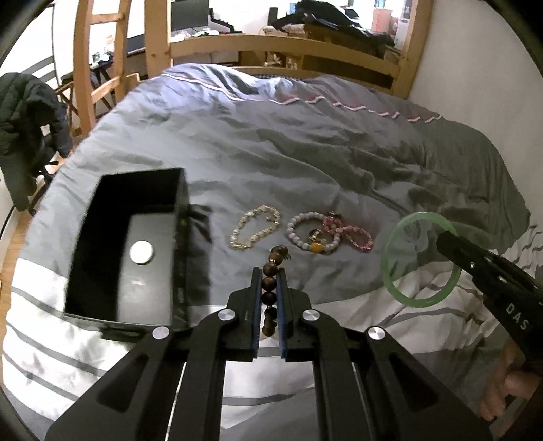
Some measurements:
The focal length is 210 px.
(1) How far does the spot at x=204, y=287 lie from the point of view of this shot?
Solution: about 0.206 metres
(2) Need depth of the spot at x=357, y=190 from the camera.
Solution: about 0.322 metres
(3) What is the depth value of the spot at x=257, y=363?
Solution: about 0.166 metres
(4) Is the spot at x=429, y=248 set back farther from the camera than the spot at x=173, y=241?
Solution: yes
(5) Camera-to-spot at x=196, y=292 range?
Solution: about 0.204 metres
